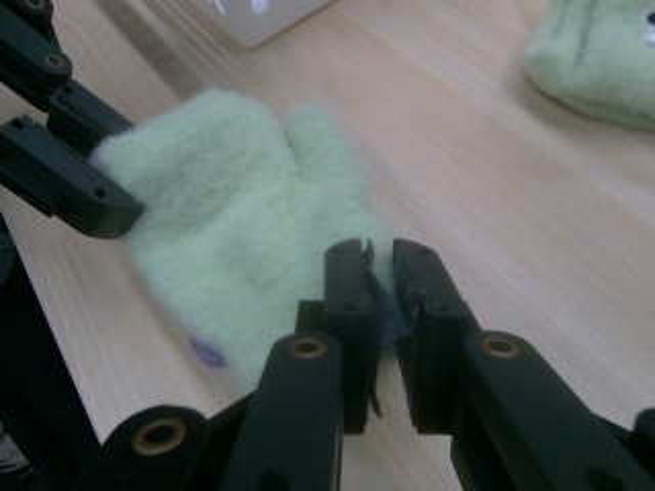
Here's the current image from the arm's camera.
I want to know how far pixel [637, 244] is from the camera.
0.149 m
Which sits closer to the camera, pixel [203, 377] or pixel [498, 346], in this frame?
Pixel [498, 346]
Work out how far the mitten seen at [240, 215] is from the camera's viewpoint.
0.119 m
